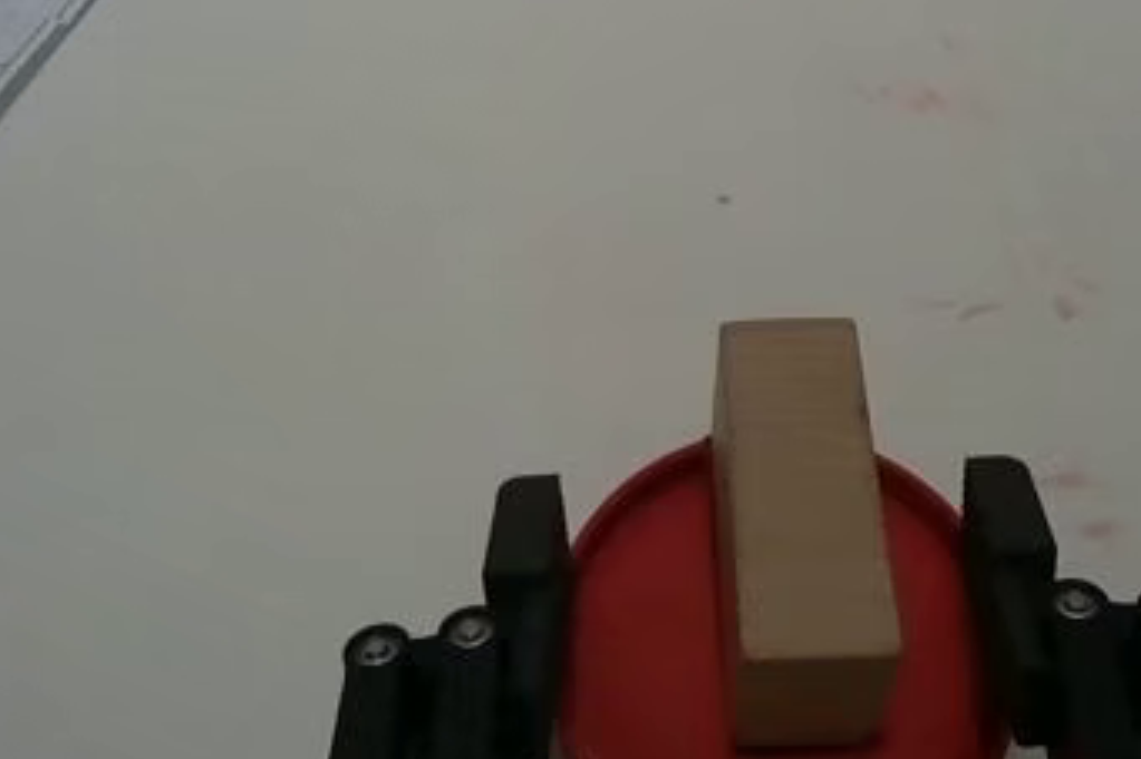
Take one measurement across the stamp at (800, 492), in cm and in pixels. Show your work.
Actual size ≈ 5.2 cm
Edges: (787, 318), (821, 747)
Size in pixels = √((821 − 787)² + (747 − 318)²) = 430 px
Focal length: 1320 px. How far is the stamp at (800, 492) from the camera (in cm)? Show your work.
Distance = focal length × actual size / size in pixels = 1320 × 5.2 / 430 = 16.0 cm
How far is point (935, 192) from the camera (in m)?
0.254
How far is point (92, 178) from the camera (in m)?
0.233
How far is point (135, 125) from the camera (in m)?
0.242
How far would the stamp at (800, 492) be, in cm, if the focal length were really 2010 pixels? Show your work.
Distance = focal length × actual size / size in pixels = 2010 × 5.2 / 430 = 24.3 cm
